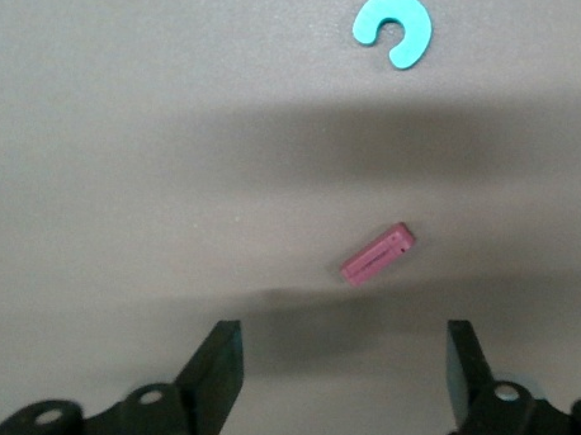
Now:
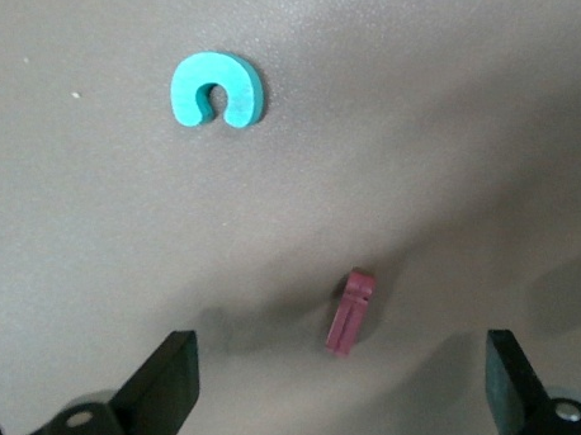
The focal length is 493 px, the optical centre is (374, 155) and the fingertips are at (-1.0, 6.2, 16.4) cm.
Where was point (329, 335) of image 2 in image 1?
[352, 263]
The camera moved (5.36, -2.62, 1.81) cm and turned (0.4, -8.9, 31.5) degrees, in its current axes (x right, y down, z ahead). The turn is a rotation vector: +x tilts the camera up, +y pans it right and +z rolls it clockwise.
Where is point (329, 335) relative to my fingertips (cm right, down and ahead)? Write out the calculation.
Same point in image 1: (352, 263)
Lens distortion: small
Without the rotation = (352, 263) rotated by (-0.4, 8.9, -31.5) degrees = (487, 243)
Disparity in x = 487 − 329 = 158 px
Pixels from centre = 487 − 374 = 113 px
Depth = (focal length × move right − pixels from centre × move ahead) / disparity = (493 × 5.36 − 113 × 1.81) / 158 = (2642.48 − 204.53) / 158 = 2437.95 / 158 = 15.4 cm
Right of the camera = (x − centre x) × depth / focal length = (329 − 374) × 15.4 / 493 = -1.4 cm
Down from the camera = (y − centre y) × depth / focal length = (335 − 155) × 15.4 / 493 = 5.6 cm
From the fingertips = (right, down, depth) − fingertips = (-1.4, 5.6, 15.4) − (-1.0, 6.2, 16.4) = (-0.4, -0.6, -1.0) cm
Is that point where the fingertips would close? yes
